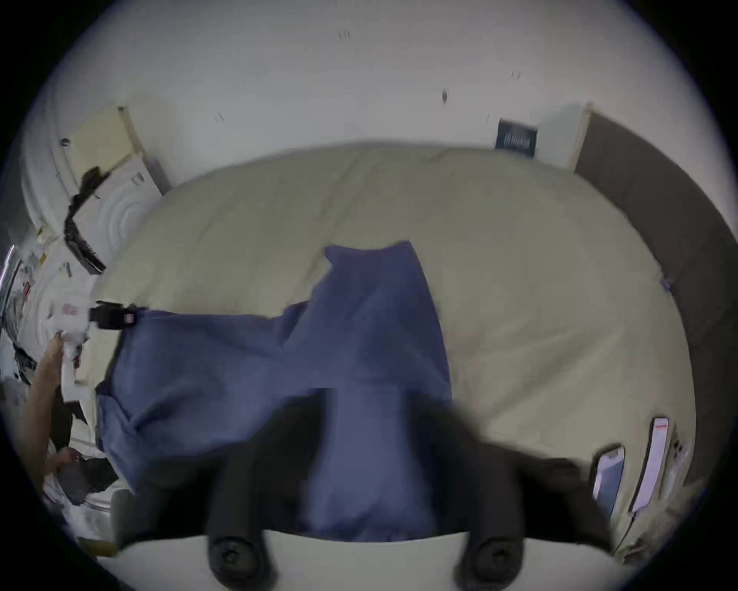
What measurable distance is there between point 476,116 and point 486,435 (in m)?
0.945

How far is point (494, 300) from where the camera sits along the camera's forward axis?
9.66 inches

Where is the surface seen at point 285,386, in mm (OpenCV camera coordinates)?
(-90, 96, 210)

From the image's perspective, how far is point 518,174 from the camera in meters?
0.451

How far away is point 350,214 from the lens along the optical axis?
1.229 feet

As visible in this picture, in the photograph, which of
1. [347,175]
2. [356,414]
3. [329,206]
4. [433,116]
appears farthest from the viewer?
[433,116]

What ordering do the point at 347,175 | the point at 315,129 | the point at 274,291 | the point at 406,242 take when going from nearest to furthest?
the point at 274,291 < the point at 406,242 < the point at 347,175 < the point at 315,129

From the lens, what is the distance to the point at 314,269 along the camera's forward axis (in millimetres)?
304

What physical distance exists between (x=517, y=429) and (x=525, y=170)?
0.681 m

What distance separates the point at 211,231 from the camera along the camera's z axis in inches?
16.17

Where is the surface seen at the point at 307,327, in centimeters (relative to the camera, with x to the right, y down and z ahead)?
(-7.1, 3.6, 24.1)

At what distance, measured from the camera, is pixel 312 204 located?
16.10 inches

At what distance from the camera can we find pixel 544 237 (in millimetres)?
297

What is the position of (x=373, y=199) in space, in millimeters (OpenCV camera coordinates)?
(9, -188, 397)

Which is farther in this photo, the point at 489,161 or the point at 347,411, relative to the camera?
the point at 489,161

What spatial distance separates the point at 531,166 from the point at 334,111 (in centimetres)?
73.7

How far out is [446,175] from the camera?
446 millimetres

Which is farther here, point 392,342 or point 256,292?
point 256,292

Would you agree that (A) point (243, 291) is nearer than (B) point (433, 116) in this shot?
Yes

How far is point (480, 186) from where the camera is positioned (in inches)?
16.06

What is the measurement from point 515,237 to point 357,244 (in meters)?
0.263

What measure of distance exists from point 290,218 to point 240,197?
26.5 centimetres

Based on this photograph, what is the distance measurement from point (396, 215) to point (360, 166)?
0.856 feet
